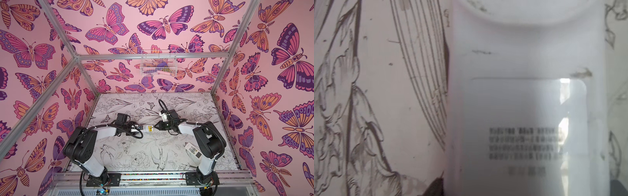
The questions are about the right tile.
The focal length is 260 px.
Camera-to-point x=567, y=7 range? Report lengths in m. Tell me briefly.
Close to 0.081 m.
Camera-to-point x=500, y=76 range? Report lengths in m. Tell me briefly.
Close to 0.088 m.
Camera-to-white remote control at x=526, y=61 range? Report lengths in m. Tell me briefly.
Close to 0.086 m.
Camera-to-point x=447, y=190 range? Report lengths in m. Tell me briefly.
Close to 0.095 m.
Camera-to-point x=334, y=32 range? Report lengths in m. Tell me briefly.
Close to 0.204 m.
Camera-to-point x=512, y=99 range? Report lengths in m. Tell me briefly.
Close to 0.088 m.
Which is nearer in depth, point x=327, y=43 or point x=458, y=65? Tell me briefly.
Point x=458, y=65, it seems.
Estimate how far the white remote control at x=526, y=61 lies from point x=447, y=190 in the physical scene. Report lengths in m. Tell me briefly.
0.047 m or so.
